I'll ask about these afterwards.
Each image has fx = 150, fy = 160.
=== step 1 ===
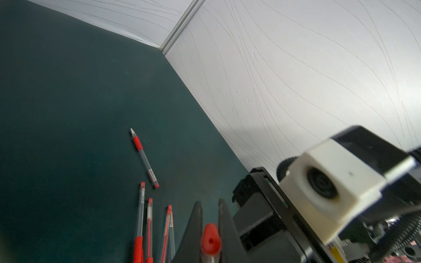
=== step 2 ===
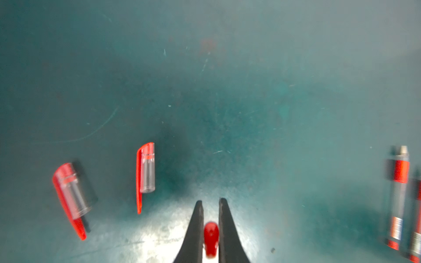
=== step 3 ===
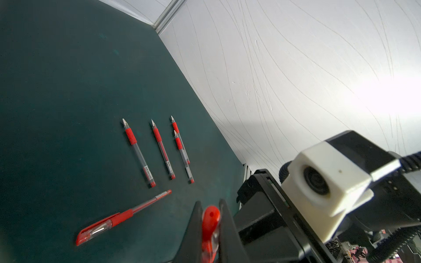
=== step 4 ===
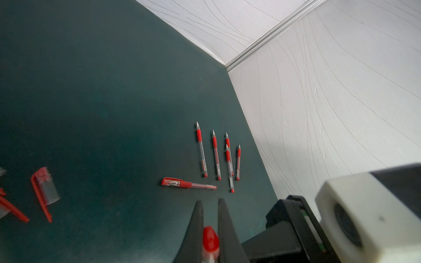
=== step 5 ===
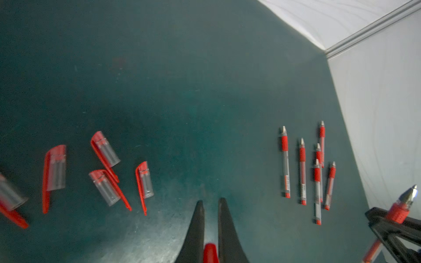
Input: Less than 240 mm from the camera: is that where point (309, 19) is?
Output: No
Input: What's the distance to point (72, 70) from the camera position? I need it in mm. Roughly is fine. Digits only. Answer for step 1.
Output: 307
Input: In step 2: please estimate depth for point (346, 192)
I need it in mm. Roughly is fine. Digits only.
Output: 186
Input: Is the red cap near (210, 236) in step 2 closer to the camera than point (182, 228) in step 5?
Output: Yes
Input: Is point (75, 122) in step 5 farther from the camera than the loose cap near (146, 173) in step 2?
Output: Yes
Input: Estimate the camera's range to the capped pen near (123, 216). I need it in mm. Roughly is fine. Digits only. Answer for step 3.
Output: 208
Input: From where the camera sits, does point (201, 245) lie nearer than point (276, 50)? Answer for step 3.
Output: Yes
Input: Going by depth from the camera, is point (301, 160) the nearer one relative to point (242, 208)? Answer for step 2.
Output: No
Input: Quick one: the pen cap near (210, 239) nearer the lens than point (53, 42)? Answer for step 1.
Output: Yes
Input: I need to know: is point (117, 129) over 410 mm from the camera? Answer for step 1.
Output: No
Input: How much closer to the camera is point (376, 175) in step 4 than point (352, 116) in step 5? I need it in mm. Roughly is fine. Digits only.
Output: 484
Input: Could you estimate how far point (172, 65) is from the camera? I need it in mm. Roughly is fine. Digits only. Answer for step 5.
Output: 217
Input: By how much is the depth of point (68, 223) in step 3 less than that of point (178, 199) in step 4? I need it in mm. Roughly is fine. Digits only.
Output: 104
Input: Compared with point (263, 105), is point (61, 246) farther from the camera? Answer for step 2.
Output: No
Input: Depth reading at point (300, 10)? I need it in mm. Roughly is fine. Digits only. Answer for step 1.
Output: 544
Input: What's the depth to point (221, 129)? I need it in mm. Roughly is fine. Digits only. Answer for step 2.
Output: 145
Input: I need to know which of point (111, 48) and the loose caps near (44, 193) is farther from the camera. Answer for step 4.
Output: point (111, 48)
